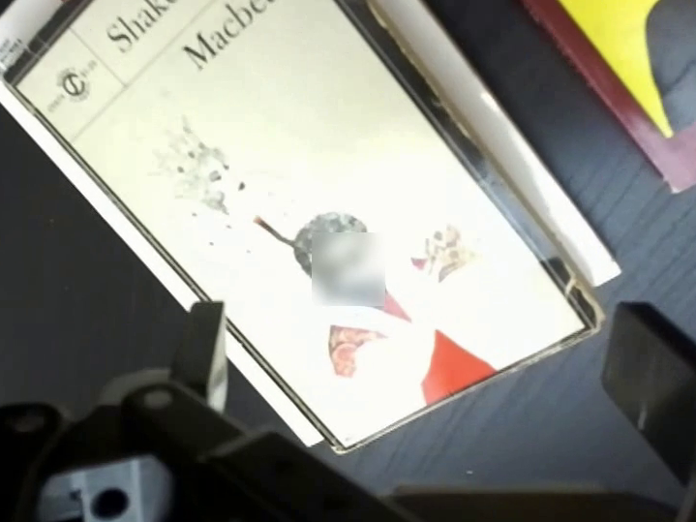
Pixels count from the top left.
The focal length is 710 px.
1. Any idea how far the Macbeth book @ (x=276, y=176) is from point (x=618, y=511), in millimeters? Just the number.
174
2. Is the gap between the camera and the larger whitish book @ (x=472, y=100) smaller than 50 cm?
Yes
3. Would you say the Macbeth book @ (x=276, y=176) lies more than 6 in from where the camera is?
Yes
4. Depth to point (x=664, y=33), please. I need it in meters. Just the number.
0.210
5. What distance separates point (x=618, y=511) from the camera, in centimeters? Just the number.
9.6
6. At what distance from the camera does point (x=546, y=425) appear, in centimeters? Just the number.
27.6
